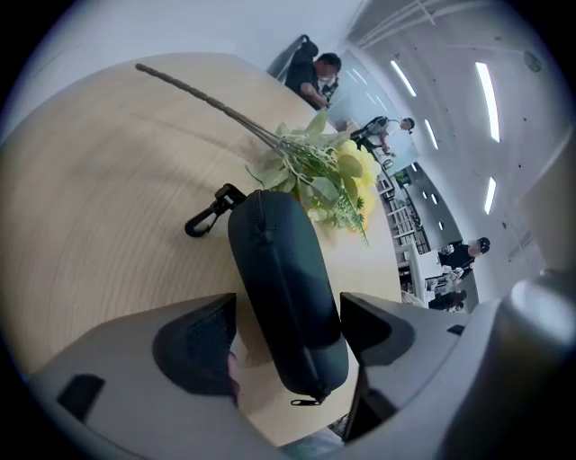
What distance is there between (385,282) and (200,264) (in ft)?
1.355

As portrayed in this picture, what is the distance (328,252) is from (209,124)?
0.834 ft

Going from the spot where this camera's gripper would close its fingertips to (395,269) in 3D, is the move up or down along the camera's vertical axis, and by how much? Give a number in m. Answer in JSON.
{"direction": "down", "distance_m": 0.096}

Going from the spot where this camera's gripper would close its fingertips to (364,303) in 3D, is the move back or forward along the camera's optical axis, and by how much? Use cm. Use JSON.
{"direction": "back", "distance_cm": 3.5}

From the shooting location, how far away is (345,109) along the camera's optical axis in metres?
3.402

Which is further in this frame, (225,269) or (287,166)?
(287,166)

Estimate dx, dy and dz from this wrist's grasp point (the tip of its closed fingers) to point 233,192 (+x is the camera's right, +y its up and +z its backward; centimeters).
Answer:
(-6.0, 8.6, -0.9)

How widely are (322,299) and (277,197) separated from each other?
8.1cm

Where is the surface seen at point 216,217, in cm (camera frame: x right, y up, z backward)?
(-6.8, 0.9, -11.7)

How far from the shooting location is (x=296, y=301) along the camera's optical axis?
8.2 cm

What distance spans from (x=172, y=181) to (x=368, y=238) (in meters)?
0.391

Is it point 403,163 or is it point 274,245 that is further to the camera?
point 403,163

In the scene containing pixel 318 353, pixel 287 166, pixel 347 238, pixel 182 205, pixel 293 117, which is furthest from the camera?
pixel 293 117

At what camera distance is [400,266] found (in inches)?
57.73

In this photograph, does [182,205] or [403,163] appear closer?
[182,205]

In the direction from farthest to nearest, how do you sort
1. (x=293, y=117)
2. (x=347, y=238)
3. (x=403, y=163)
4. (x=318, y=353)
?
(x=403, y=163) > (x=293, y=117) > (x=347, y=238) > (x=318, y=353)

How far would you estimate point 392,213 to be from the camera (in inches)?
151.99

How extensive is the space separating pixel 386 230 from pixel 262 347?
0.569 m

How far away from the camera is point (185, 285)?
8.4 cm

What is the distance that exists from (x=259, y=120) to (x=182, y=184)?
0.206 m

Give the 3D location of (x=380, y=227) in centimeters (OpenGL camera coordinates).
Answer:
(32.3, 0.0, -43.5)

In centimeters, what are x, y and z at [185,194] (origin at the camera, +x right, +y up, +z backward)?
(-9.5, 3.1, -10.6)

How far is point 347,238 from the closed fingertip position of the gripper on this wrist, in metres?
0.180

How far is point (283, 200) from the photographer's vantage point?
97mm

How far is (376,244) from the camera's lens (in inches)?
13.84

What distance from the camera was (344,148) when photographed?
0.152 m

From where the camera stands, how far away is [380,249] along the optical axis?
36.1 centimetres
